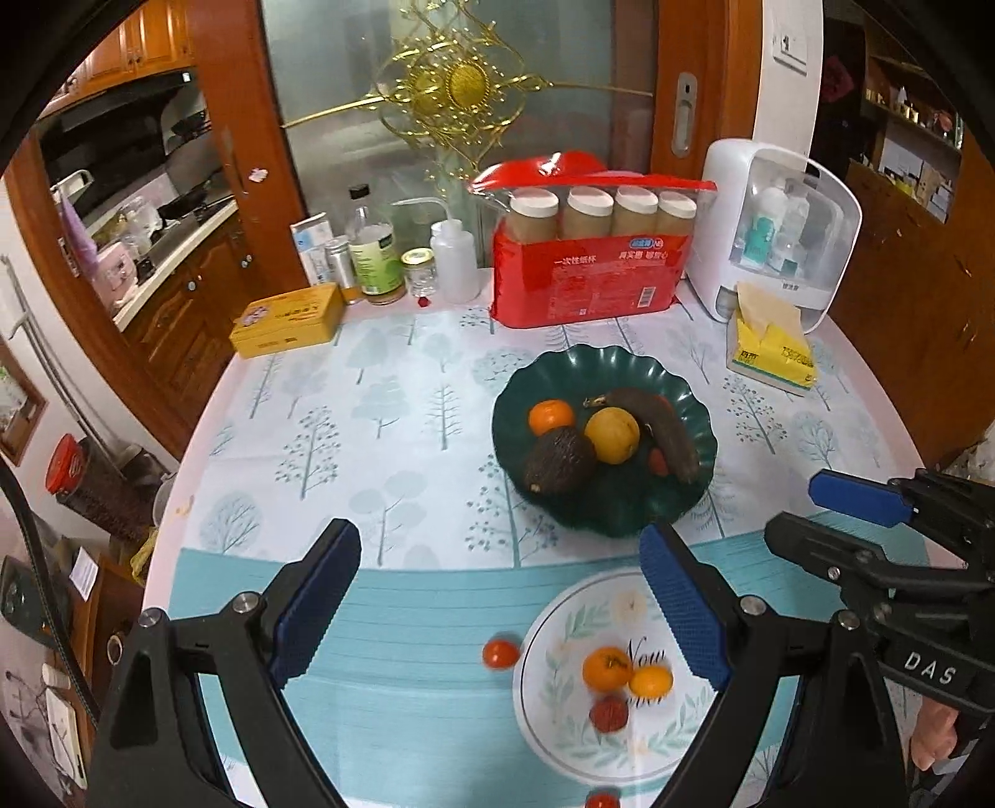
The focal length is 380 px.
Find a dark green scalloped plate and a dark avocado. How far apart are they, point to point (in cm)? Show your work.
Dark green scalloped plate: pixel (623, 498), depth ≈ 35.6 cm
Dark avocado: pixel (561, 461), depth ≈ 32.8 cm
Offset in the image plane ≈ 7.9 cm
Depth offset = 35.6 - 32.8 = 2.8 cm
Distance = √(offset in the image plane² + depth offset²) = √(7.9² + 2.8²) = 8.4 cm
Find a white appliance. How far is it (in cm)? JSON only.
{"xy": [744, 203], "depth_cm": 36.1}
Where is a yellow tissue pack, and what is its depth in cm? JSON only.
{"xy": [768, 348], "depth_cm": 41.0}
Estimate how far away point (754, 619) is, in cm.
6.3
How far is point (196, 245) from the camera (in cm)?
107.7
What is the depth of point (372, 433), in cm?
42.6
